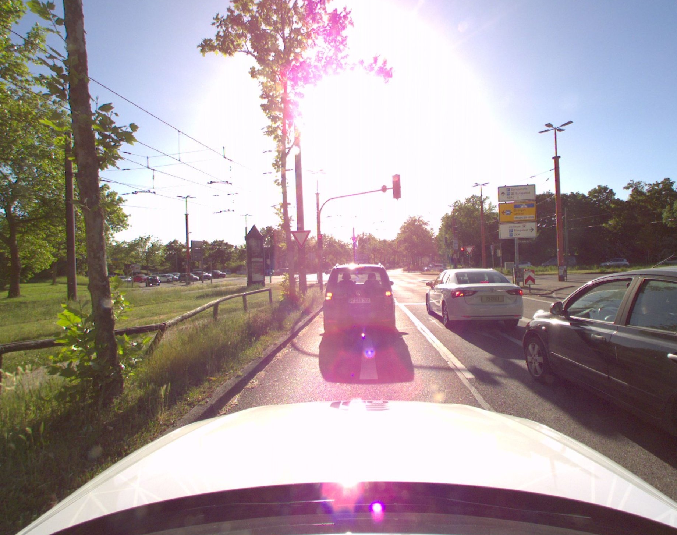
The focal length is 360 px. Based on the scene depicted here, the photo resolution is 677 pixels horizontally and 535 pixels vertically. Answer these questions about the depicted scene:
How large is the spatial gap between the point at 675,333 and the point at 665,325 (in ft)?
1.81

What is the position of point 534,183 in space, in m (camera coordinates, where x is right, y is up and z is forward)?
(12.05, 5.04, 21.30)

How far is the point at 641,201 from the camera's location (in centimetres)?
5891

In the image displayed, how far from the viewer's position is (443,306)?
9.29 metres

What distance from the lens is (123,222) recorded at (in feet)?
105

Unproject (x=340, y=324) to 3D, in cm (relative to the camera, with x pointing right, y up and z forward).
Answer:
(7, -135, 859)

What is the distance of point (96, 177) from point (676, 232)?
79.8 meters

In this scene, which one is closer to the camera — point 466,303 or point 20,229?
point 466,303

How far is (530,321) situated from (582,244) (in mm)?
67362

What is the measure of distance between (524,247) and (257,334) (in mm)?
73293

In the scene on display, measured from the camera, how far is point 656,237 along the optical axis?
57143 millimetres

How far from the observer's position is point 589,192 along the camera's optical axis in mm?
65965

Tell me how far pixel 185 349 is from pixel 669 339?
5.52 metres

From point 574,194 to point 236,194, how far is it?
62646 mm

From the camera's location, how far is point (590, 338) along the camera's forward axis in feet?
11.5

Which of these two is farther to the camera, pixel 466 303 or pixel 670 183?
pixel 670 183

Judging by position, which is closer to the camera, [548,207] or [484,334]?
[484,334]

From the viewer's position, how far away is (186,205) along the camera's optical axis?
52.5m

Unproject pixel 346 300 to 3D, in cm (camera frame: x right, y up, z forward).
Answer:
(19, -74, 806)

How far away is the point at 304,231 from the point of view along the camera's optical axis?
1476 centimetres

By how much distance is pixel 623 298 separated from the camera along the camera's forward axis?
10.6ft

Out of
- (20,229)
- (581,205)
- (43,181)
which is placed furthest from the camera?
(581,205)

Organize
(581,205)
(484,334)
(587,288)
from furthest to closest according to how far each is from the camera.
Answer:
(581,205) > (484,334) > (587,288)
